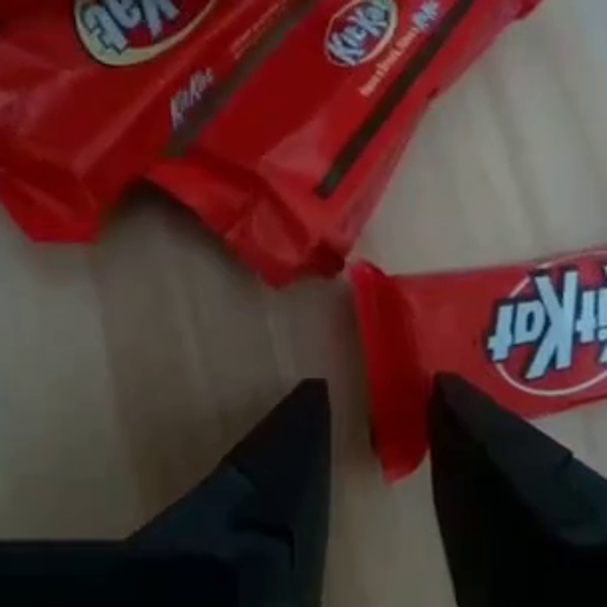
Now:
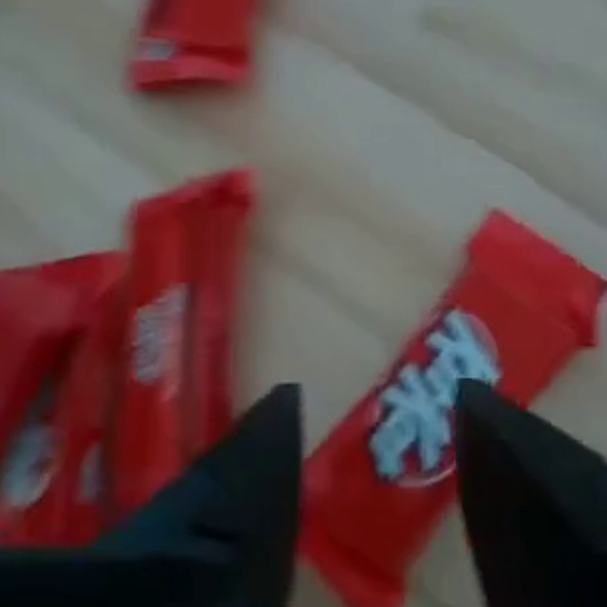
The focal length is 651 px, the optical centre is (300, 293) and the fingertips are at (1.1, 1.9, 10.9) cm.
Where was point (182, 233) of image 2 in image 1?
out of view
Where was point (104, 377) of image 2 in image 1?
[278, 17]
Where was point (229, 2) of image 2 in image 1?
out of view
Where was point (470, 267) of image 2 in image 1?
out of view
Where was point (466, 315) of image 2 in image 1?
out of view
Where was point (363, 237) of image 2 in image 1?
[575, 140]
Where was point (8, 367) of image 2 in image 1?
out of view
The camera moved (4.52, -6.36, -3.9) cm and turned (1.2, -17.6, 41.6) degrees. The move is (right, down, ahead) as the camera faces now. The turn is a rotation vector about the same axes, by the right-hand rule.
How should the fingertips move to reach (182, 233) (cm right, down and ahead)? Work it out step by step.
In image 1: out of view, so can't triangulate
Depth ≈ 15.5 cm
Right of the camera = (x - centre x) × depth / focal length = (182 - 300) × 15.5 / 651 = -2.8 cm
Down from the camera = (y - centre y) × depth / focal length = (233 - 293) × 15.5 / 651 = -1.4 cm
From the fingertips = (right, down, depth) - fingertips = (-2.8, -1.4, 15.5) - (1.1, 1.9, 10.9) = (-3.9, -3.3, 4.6) cm
Between the fingers? no
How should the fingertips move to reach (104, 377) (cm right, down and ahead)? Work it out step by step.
In image 1: (278, 17)
Lens distortion: small
Corrected for the turn = (278, 17) rotated by (-1.2, 17.6, -41.6) degrees = (290, 48)
Disparity in y = 48 - 377 = -329 px
Pixels from centre = 48 - 293 = -245 px
Depth = (focal length × move down - pixels from centre × move ahead) / disparity = (651 × (-6.36) - (-245) × (-3.9)) / (-329) = (-4140.36 - 955.5) / (-329) = -5095.86 / (-329) = 15.5 cm
Right of the camera = (x - centre x) × depth / focal length = (104 - 300) × 15.5 / 651 = -4.7 cm
Down from the camera = (y - centre y) × depth / focal length = (377 - 293) × 15.5 / 651 = 2.0 cm
From the fingertips = (right, down, depth) - fingertips = (-4.7, 2.0, 15.5) - (1.1, 1.9, 10.9) = (-5.8, 0.1, 4.6) cm
Between the fingers? no
